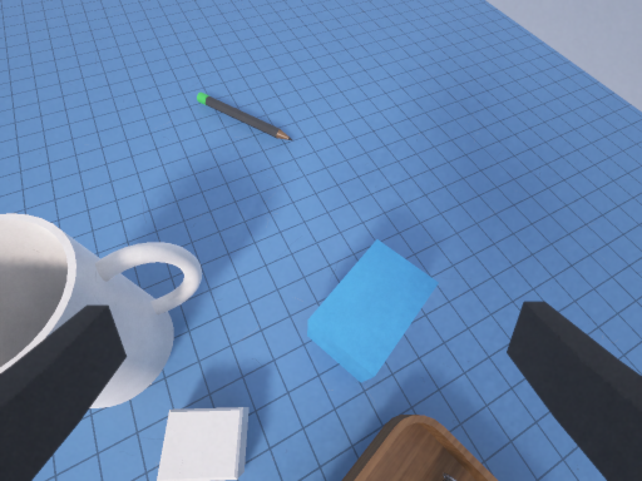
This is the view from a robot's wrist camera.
distance to the spot at pixel <553, 92> minus distance to the mug @ <88, 283> (millimeters)	230
camera range to the block @ <205, 445> (millimeters)	163
the pencil @ <242, 117> depth (from camera) (millimeters)	302
